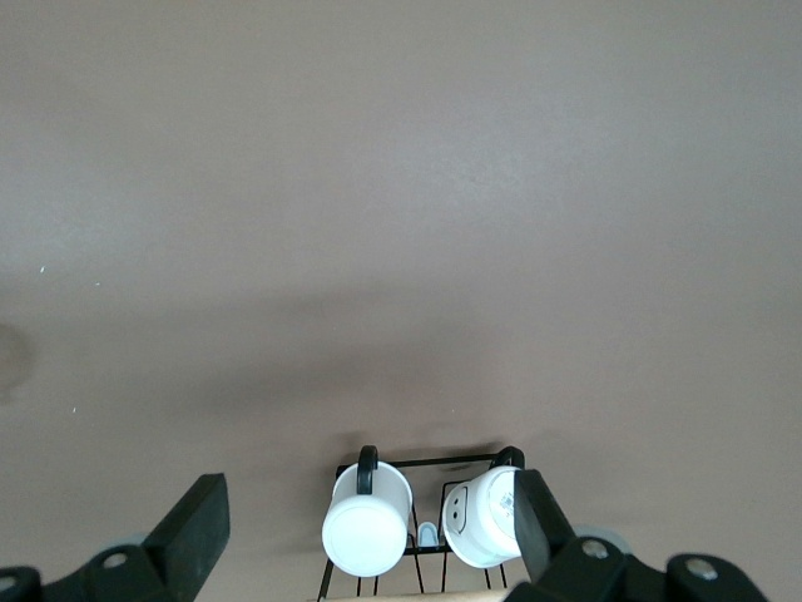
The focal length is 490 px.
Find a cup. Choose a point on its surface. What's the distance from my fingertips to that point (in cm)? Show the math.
Where the fingertips would meet: pixel (372, 479), depth ~ 16.4 cm
Cup: pixel (366, 521), depth ~ 48.1 cm
Ahead = object depth - fingertip depth = 48.1 - 16.4 = 31.7 cm
Right of the fingertips ~ -2.7 cm
Down from the fingertips ~ 15.7 cm
Total distance = sqrt(ahead**2 + right**2 + down**2) = sqrt(31.7**2 + (-2.7)**2 + 15.7**2) = 35.5 cm
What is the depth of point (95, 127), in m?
0.573
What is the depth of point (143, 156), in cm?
57.8
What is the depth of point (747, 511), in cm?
63.2
